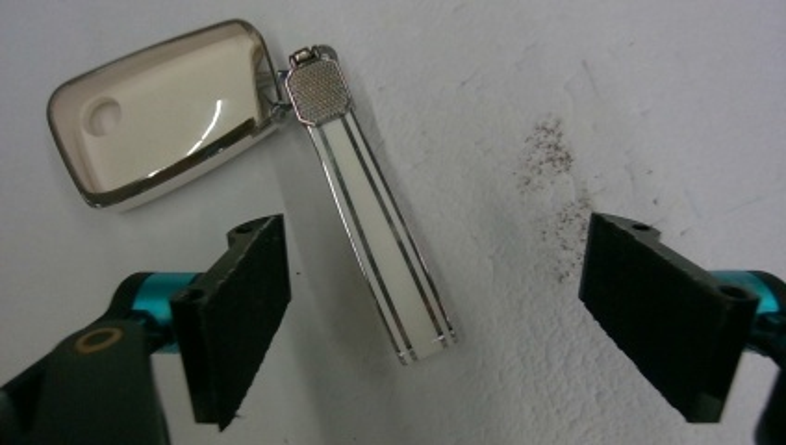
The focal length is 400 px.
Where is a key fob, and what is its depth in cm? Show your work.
Location: (160, 112)
Endpoints: (63, 161), (273, 67)
Apparent span = √((273 - 63)² + (161 - 67)²) = 230 px
Physical span ≈ 7.0 cm
Depth = focal length · physical span / apparent span = 400 · 7.0 / 230 = 12.2 cm
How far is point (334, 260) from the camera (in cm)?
12.9
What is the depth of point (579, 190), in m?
0.13
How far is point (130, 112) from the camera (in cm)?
12.7
